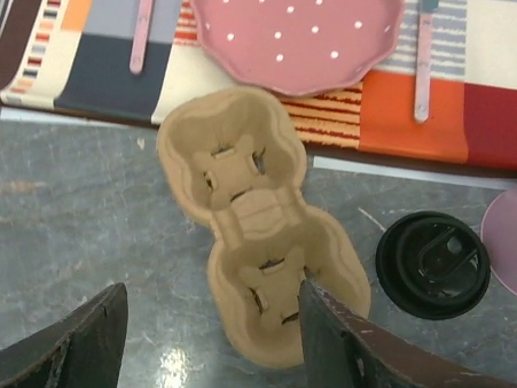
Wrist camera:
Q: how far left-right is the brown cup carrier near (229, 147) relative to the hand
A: right: 0.5 inches
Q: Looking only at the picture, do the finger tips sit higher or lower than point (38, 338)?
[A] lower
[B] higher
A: B
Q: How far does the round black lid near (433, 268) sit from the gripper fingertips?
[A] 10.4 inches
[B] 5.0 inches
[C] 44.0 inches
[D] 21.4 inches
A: A
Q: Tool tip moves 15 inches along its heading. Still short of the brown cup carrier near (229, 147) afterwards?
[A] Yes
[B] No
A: B
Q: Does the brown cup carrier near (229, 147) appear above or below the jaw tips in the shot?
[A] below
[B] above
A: B
